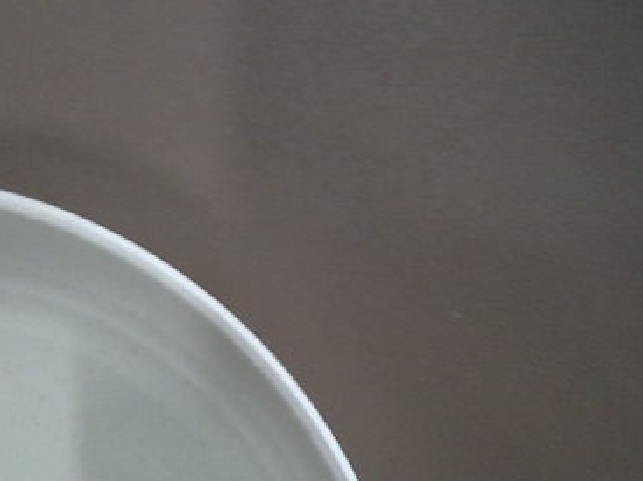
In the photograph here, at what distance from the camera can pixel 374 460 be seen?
159 millimetres

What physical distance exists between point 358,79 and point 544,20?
36 mm

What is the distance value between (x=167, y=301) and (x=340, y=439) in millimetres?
44

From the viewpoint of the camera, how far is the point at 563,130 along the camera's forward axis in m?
0.154

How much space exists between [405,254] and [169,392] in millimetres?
54

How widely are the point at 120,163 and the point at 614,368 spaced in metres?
0.105

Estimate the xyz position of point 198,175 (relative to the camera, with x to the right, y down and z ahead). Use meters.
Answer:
(-0.024, -0.013, 0.162)

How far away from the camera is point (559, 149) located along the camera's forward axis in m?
0.154

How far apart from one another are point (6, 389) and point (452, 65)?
0.353 feet

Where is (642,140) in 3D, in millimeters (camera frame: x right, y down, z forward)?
(60, -19, 152)

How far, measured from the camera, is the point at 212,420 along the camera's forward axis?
156 mm

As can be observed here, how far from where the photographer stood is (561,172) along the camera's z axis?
15.4 cm

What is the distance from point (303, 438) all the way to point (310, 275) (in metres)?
0.032

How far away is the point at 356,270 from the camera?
159 mm

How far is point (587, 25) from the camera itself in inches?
6.02

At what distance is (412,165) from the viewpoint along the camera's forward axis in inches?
6.19

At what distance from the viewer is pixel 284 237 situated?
0.161 metres

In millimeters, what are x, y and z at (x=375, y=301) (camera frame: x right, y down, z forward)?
(11, 12, 159)
